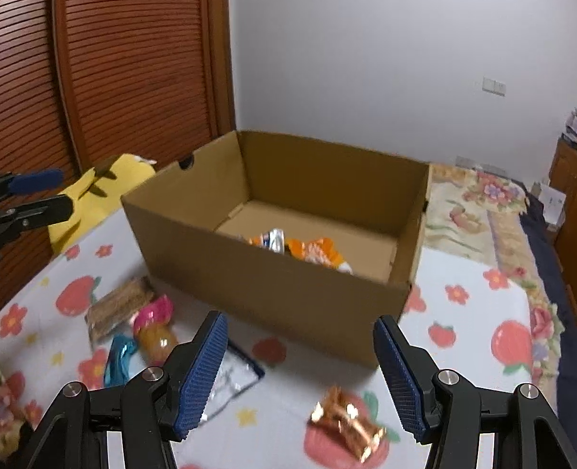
Seen from the camera, which is farther off, the point at <436, 99> or the point at <49, 275>?
Options: the point at <436, 99> | the point at <49, 275>
the point at <436, 99>

Seen from the camera, which is farther off, the point at <421, 209> or the point at <457, 70>?
Options: the point at <421, 209> | the point at <457, 70>
the point at <457, 70>

Seen from the camera, which is farther off, the point at <482, 132> or the point at <196, 123>?
Options: the point at <482, 132> | the point at <196, 123>
the point at <482, 132>

Estimate depth: the point at <447, 69>.
Options: 1.02 m | 1.49 m
1.49 m

How far is the point at <196, 123> away from the point at <421, 209>?
Options: 1.18 m | 1.96 m
1.18 m

